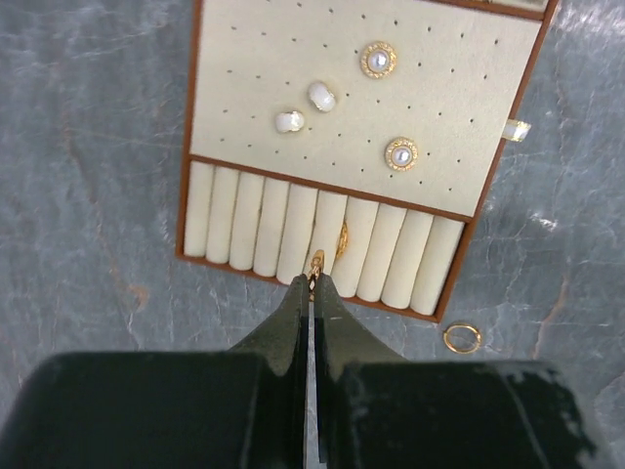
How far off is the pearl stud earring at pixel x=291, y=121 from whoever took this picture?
0.182 m
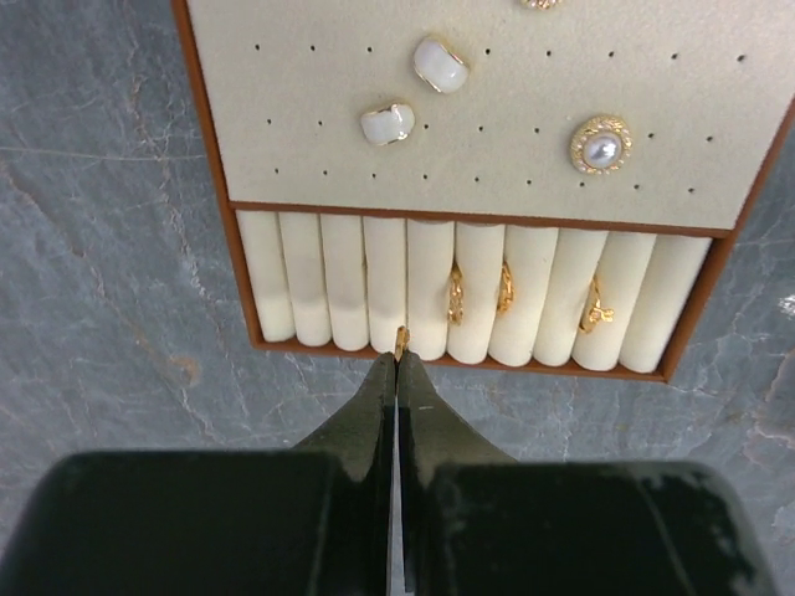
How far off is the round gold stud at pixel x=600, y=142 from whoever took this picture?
0.124 m
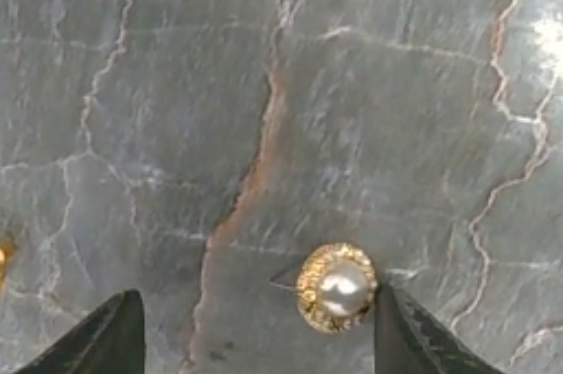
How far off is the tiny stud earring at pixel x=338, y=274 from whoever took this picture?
0.149 m
